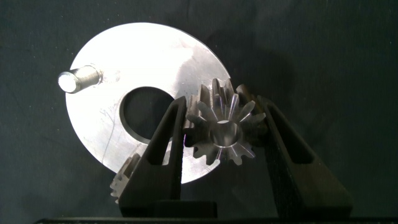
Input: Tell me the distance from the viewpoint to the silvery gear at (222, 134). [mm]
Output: Approximately 98 mm.
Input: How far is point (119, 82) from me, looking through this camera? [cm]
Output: Approximately 15.2 cm.
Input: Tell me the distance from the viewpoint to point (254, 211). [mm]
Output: Approximately 200 mm.
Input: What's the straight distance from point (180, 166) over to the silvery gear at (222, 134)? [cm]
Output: Approximately 2.5 cm.
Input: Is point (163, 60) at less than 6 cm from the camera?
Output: No.
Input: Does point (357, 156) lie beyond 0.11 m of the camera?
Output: Yes.
